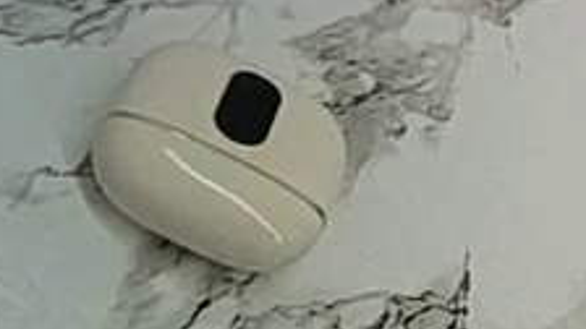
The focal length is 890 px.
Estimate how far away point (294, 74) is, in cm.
22.3
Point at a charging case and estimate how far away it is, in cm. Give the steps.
Pixel: (215, 155)
Endpoints: (110, 103), (328, 212)
Span in pixels = sqrt((328 - 110)**2 + (212 - 103)**2) = 244 px
Physical span ~ 5.1 cm
Distance = focal length * physical span / span in pixels = 890 * 5.1 / 244 = 18.6 cm
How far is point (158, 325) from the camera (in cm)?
18.8
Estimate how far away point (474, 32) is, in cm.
24.5
